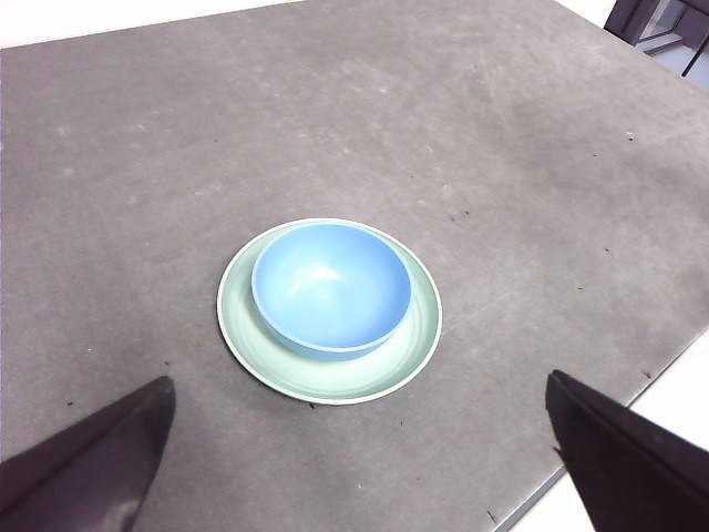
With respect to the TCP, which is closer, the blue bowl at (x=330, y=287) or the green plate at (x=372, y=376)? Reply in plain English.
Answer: The closer one is the green plate.
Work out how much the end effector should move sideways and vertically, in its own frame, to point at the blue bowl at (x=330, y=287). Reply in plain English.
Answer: Go 3.2 cm to the left and 11.6 cm down.
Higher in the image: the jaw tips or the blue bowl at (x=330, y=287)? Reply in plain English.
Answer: In the image, the blue bowl at (x=330, y=287) appears higher than the jaw tips.
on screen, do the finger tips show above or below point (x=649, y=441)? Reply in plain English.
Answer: In the shot, the finger tips are above point (x=649, y=441).
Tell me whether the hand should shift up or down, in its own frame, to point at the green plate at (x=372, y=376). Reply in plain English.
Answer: You'd move down.
